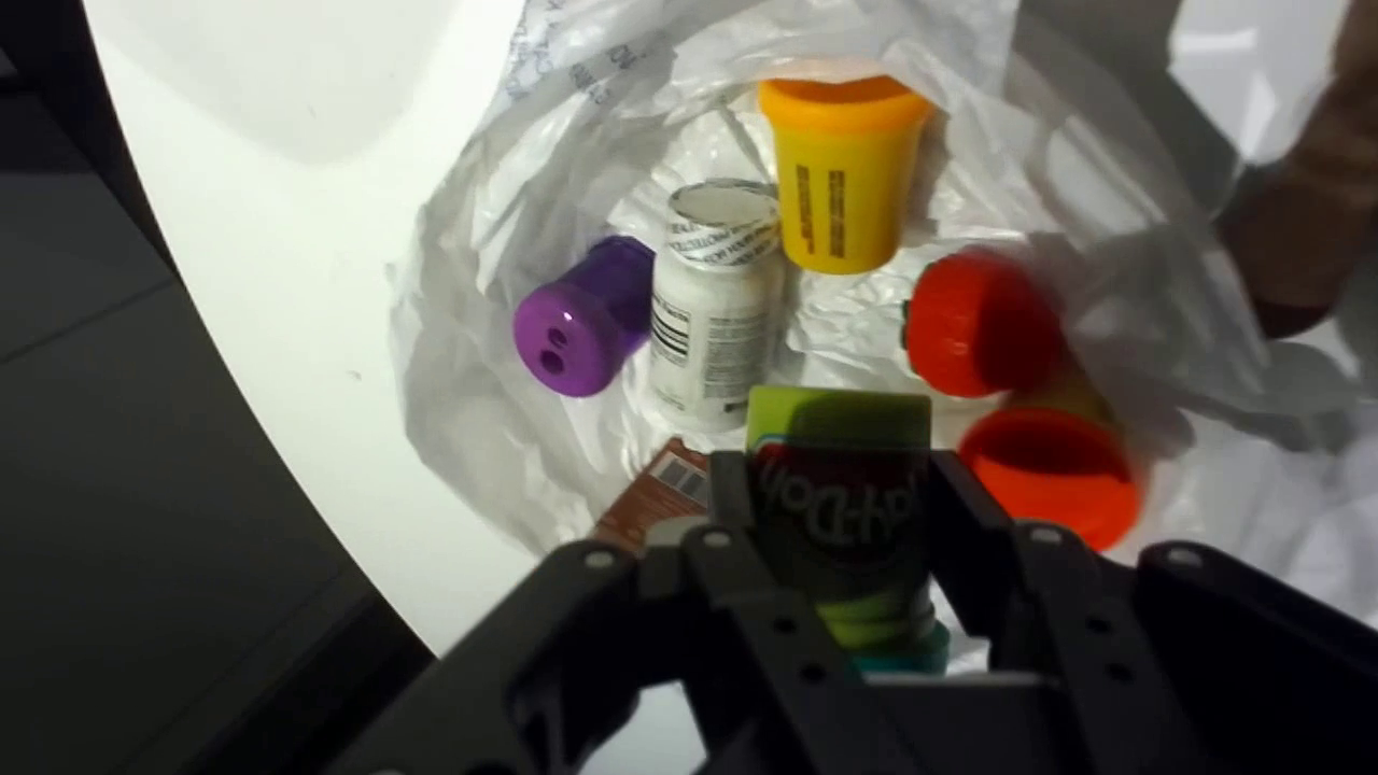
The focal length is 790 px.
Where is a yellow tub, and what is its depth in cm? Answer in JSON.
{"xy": [845, 193], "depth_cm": 22.4}
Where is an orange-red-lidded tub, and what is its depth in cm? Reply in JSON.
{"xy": [1059, 485], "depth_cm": 22.9}
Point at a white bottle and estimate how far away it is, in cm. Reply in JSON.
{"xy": [717, 313], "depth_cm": 26.7}
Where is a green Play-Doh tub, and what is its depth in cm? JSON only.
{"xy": [802, 416], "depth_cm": 15.9}
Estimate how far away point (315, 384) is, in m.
0.522
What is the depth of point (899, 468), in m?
0.155
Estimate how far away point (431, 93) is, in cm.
33.9
